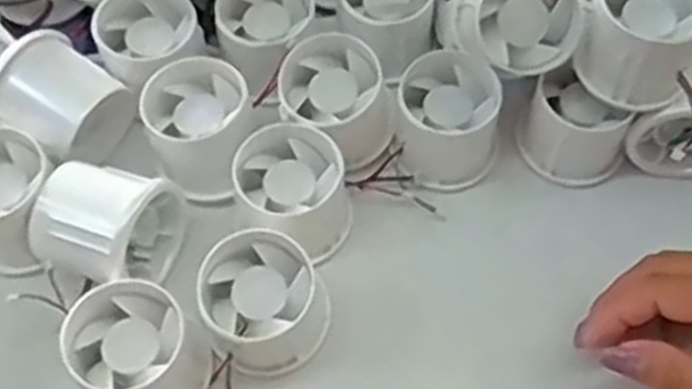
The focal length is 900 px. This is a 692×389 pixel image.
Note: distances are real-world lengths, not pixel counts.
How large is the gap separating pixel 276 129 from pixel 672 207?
20.8 centimetres

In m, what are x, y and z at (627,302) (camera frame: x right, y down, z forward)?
(0.125, 0.048, 0.395)

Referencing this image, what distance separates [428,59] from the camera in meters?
0.453

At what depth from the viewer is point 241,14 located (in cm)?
48.4

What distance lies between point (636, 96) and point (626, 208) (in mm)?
69

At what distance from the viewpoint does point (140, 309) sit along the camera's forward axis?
1.316 ft

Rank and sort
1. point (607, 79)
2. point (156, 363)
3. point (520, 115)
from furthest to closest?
point (520, 115) → point (607, 79) → point (156, 363)

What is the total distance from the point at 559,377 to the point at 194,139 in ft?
0.686

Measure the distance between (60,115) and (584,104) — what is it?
0.258 meters

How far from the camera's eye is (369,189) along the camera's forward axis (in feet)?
1.510

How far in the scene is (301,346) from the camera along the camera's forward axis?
420 millimetres

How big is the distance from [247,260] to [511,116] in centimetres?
16.3

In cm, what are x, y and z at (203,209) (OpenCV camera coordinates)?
(-7.3, 0.8, 46.6)

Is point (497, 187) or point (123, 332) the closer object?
point (123, 332)

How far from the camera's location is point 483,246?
17.97 inches

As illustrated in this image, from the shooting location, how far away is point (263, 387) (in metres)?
0.424

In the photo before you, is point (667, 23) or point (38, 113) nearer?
point (667, 23)

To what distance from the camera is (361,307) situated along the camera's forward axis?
0.443 meters

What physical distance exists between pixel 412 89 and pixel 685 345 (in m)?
0.179

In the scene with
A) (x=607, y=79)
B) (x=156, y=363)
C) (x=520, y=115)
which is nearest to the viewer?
(x=156, y=363)

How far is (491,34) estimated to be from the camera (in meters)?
0.428

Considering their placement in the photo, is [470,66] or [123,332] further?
[470,66]

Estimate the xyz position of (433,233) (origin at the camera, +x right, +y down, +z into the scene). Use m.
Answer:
(0.045, 0.020, 0.458)
